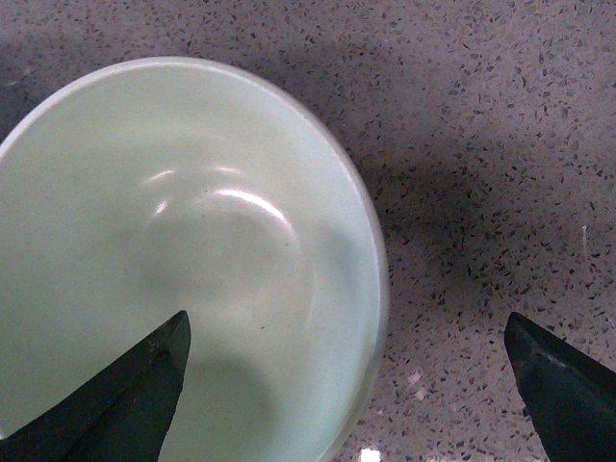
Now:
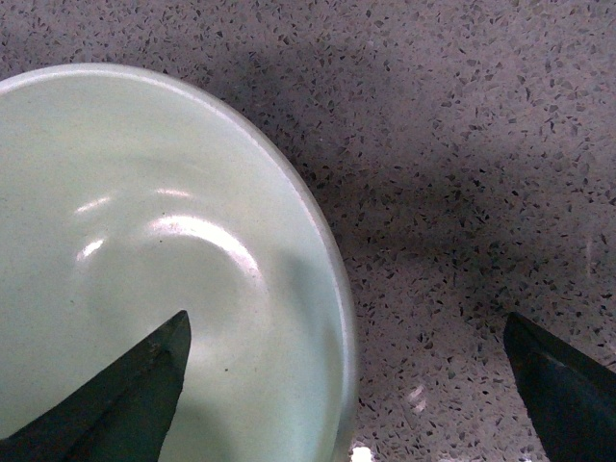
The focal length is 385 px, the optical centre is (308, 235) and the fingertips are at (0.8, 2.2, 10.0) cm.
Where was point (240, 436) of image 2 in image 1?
[277, 383]
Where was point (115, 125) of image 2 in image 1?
[173, 111]
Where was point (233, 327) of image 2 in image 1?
[268, 290]
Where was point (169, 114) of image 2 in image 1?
[226, 97]
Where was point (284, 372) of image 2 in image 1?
[316, 326]
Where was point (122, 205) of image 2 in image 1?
[174, 182]
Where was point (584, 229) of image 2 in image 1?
[575, 198]
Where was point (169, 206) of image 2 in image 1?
[218, 182]
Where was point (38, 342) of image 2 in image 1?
[99, 303]
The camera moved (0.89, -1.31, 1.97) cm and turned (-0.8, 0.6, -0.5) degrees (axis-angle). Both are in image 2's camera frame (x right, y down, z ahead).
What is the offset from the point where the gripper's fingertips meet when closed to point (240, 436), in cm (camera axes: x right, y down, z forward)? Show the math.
Match in image 1: (277, 383)
Lens distortion: small
Without the rotation = (277, 383) rotated by (0.8, -0.6, 0.5) degrees = (272, 377)
Parallax in y = 377 − 436 = -59 px
Pixels from centre = 377 − 235 = 142 px
Depth = (focal length × move down − pixels from centre × move ahead) / parallax = (385 × (-1.31) − 142 × 1.97) / (-59) = (-504.35 − 279.74) / (-59) = -784.09 / (-59) = 13.3 cm
Right of the camera = (x − centre x) × depth / focal length = (240 − 308) × 13.3 / 385 = -2.3 cm
Down from the camera = (y − centre y) × depth / focal length = (436 − 235) × 13.3 / 385 = 6.9 cm
From the fingertips = (right, down, depth) − fingertips = (-2.3, 6.9, 13.3) − (0.8, 2.2, 10.0) = (-3.1, 4.7, 3.3) cm
Would the fingertips close on that exact spot? no
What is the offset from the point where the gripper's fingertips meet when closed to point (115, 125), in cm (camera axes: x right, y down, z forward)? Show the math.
Match in image 1: (173, 111)
Lens distortion: small
Without the rotation = (173, 111) rotated by (0.8, -0.6, 0.5) degrees = (169, 103)
Parallax in x = 169 − 115 = 54 px
Pixels from centre = 169 − 308 = -139 px
Depth = (focal length × move right − pixels from centre × move ahead) / parallax = (385 × 0.89 − (-139) × 1.97) / 54 = (342.65 − (-273.83)) / 54 = 616.48 / 54 = 11.4 cm
Right of the camera = (x − centre x) × depth / focal length = (115 − 308) × 11.4 / 385 = -5.7 cm
Down from the camera = (y − centre y) × depth / focal length = (125 − 235) × 11.4 / 385 = -3.3 cm
From the fingertips = (right, down, depth) − fingertips = (-5.7, -3.3, 11.4) − (0.8, 2.2, 10.0) = (-6.5, -5.5, 1.4) cm
Would the fingertips close on that exact spot? no
